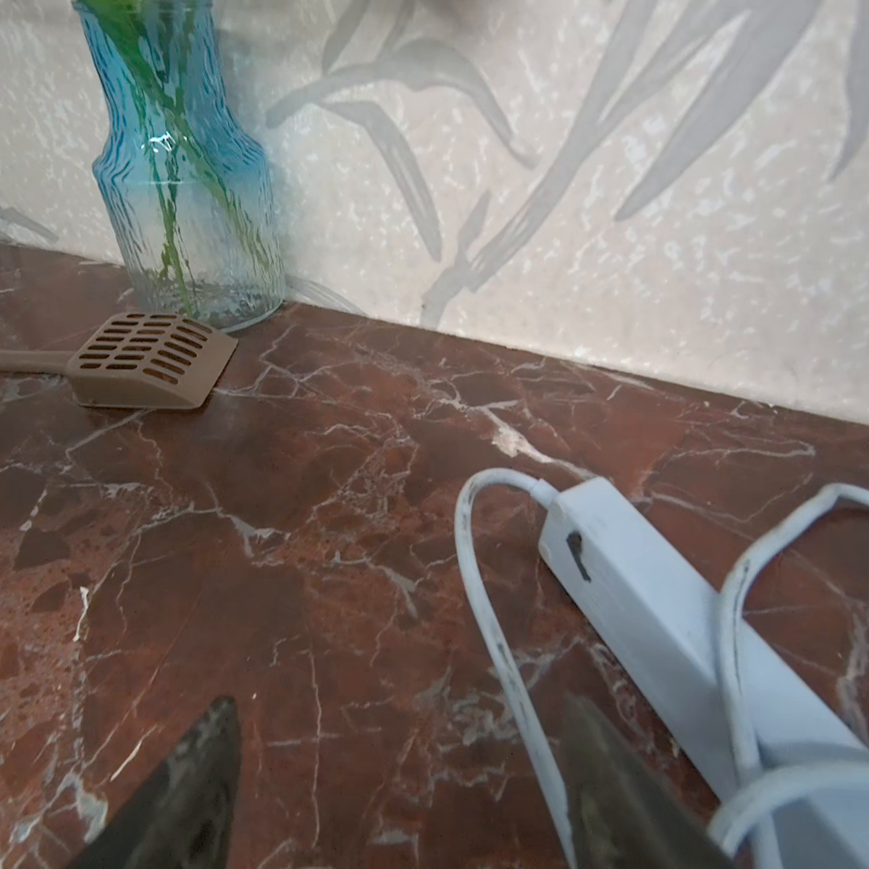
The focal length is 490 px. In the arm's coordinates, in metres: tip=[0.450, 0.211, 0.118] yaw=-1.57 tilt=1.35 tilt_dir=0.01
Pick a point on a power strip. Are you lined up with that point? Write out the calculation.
Power strip: pixel (646, 602)
Going straight down, the gripper lands at: (404, 866)
Error right in the picture: about 0.092 m
Error up in the picture: about 0.066 m
Picture right, in the arm's axes = (cos(yaw), sin(yaw)) = (cos(-1.57), sin(-1.57)) = (0.001, -1.000)
Picture up, in the arm's axes = (-sin(yaw), cos(yaw)) = (1.000, 0.001)
Move = error right * picture right + error up * picture up = 0.092 * (0.001, -1.000) + 0.066 * (1.000, 0.001) = (0.066, -0.092) m
Target = tip + move = (0.450, 0.211) + (0.066, -0.092) = (0.516, 0.119) m
Distance to move = sqrt(0.066^2 + (-0.092)^2) = 0.113 m
Lined up (within 0.02 m)? 0.113 >= 0.02, so no
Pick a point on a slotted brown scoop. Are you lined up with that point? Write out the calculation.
Slotted brown scoop: pixel (153, 360)
Going straight down, the gripper lands at: (404, 866)
Error right in the picture: about -0.172 m
Error up in the picture: about 0.248 m
Picture right, in the arm's axes = (cos(yaw), sin(yaw)) = (cos(-1.57), sin(-1.57)) = (0.001, -1.000)
Picture up, in the arm's axes = (-sin(yaw), cos(yaw)) = (1.000, 0.001)
Move = error right * picture right + error up * picture up = -0.172 * (0.001, -1.000) + 0.248 * (1.000, 0.001) = (0.248, 0.172) m
Target = tip + move = (0.450, 0.211) + (0.248, 0.172) = (0.698, 0.383) m
Distance to move = sqrt(0.248^2 + 0.172^2) = 0.302 m
Lined up (within 0.02 m)? 0.302 >= 0.02, so no
